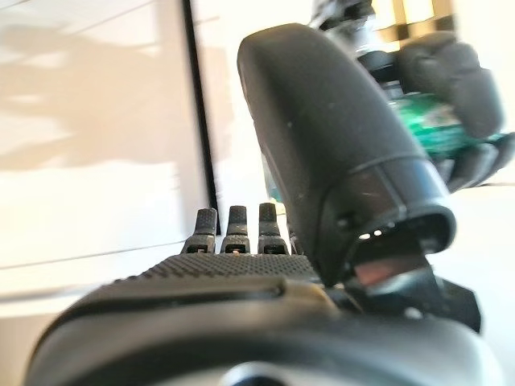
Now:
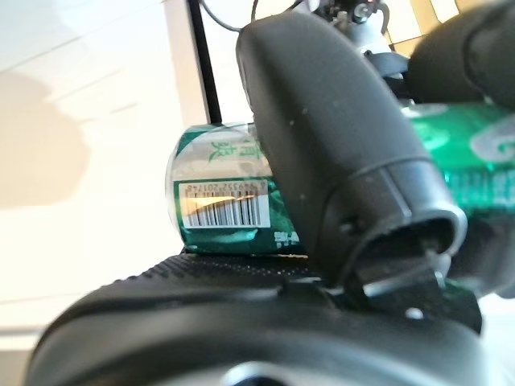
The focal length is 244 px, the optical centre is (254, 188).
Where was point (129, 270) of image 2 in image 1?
[89, 250]
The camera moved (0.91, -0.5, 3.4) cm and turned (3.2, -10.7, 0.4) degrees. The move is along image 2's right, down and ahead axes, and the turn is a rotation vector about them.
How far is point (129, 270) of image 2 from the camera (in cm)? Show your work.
Same point in image 1: (89, 250)
Lens distortion: small
Without the rotation = (89, 250) rotated by (-3.2, 10.7, -0.4) degrees = (147, 259)
Shift in x = 147 − 129 = 18 px
Pixels from centre = 147 − 254 = -107 px
Depth = (focal length × move right − pixels from centre × move ahead) / shift = (244 × 0.91 − (-107) × 3.4) / 18 = (222.04 − (-363.8)) / 18 = 585.84 / 18 = 32.5 cm
